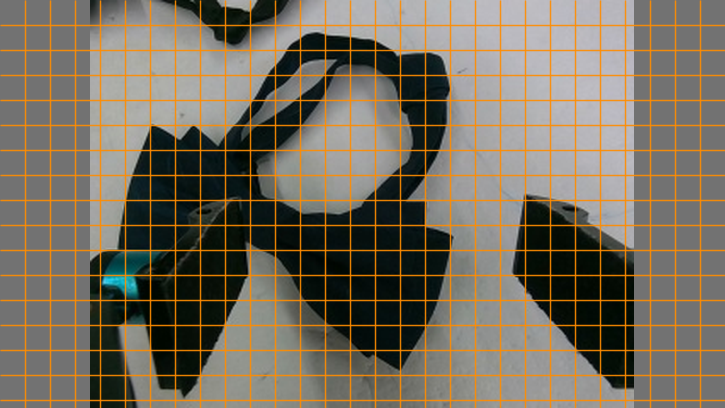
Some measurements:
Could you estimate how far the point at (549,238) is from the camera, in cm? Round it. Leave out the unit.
8
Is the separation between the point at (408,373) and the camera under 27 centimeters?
yes
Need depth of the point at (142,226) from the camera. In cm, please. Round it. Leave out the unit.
12
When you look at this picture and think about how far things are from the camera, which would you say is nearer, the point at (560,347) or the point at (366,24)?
point at (560,347)
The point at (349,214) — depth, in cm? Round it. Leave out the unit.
11
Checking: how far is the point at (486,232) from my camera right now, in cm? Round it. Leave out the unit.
14
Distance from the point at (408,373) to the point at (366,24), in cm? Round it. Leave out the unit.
14
